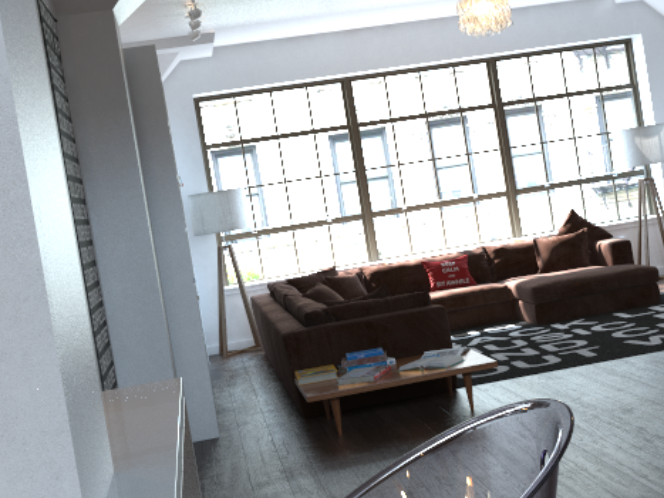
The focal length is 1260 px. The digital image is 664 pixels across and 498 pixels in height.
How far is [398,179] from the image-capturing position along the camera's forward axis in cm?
1315

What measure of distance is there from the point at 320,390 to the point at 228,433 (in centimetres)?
99

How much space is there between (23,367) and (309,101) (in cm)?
1126

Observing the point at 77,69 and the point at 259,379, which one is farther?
the point at 259,379

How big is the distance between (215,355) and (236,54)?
2.97 metres

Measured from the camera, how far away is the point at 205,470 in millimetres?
6854

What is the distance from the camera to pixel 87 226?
663cm

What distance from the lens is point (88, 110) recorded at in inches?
277

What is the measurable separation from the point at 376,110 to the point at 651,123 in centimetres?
294

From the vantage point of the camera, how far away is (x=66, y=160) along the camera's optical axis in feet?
19.9

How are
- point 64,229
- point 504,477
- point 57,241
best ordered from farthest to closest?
point 64,229 > point 57,241 > point 504,477

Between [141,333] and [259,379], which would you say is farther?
[259,379]

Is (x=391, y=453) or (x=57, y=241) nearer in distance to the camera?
(x=57, y=241)

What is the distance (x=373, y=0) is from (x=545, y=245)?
280cm

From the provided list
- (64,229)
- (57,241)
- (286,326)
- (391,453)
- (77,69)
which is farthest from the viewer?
(286,326)

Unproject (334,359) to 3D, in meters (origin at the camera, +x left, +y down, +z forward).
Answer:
(-0.02, 0.69, 7.92)

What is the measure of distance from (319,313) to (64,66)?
2242 mm

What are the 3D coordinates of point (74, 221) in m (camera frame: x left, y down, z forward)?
(1.19, -0.13, 6.02)

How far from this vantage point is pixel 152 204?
7.73 metres

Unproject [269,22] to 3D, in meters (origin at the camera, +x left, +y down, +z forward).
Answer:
(0.56, -2.04, 11.41)

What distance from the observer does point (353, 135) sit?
13.0 metres

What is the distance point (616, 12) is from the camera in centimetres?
1302

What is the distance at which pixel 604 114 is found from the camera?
13371 millimetres
